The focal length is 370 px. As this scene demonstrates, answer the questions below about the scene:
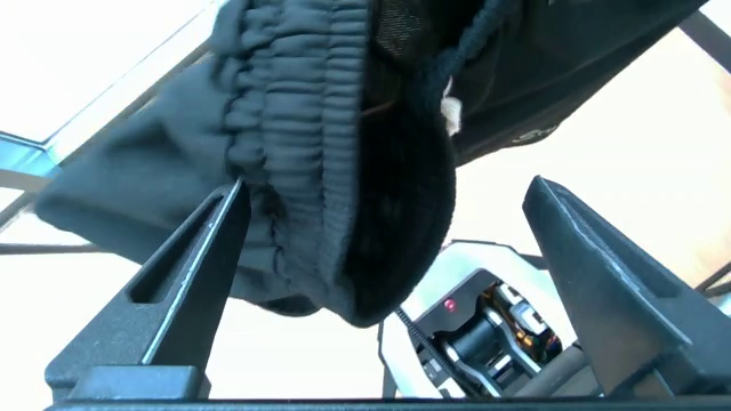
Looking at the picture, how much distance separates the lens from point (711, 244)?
1212 millimetres

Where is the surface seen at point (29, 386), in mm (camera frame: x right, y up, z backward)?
(-1129, -602, -1246)

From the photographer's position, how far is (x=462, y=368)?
3.232ft

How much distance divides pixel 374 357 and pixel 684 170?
3.996 feet

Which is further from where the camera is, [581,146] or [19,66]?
[581,146]

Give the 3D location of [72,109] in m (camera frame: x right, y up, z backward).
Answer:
(-1.002, 0.342, -1.265)

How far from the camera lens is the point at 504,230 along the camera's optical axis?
126.1cm

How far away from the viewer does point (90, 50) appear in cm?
114.1

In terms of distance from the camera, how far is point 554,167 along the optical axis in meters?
1.272

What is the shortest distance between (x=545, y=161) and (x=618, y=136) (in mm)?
267

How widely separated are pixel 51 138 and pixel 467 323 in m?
1.510

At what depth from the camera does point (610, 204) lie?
123.9cm

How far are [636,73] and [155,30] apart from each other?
167.2 centimetres

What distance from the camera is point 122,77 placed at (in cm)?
130.4

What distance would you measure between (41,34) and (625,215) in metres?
1.831

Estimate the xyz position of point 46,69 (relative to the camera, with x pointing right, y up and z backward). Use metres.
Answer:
(-0.937, 0.411, -1.084)

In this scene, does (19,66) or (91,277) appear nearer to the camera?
(19,66)

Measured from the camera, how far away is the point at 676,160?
4.105 ft

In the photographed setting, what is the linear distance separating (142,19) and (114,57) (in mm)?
161

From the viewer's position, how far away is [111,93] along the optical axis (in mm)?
1302
